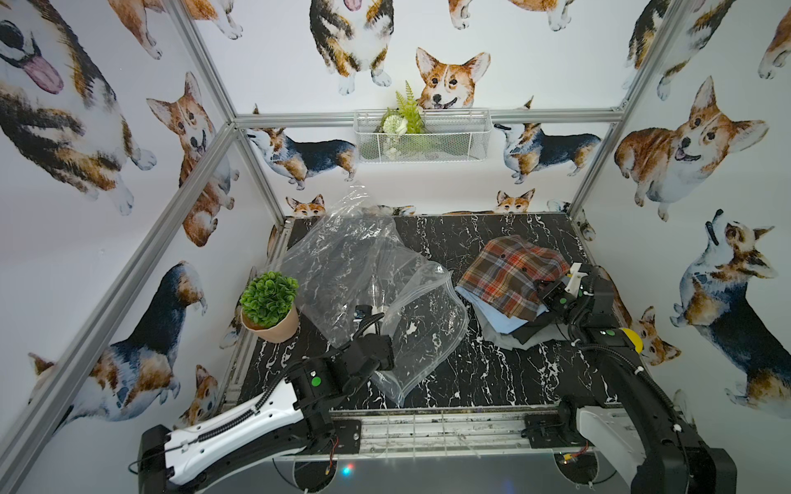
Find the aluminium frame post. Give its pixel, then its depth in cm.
(663, 29), 78.5 cm
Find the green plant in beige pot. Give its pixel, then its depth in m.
(269, 311), 0.825 m
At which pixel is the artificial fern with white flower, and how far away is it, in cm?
(407, 118), 83.3 cm
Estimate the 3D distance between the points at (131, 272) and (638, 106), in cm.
131.3
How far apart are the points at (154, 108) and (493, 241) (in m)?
0.921
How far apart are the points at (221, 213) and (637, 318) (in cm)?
127.2
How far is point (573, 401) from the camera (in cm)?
67.1
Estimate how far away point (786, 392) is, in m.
0.565
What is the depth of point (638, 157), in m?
0.932
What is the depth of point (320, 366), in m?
0.547
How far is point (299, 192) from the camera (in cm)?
117.2
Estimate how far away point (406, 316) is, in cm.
96.1
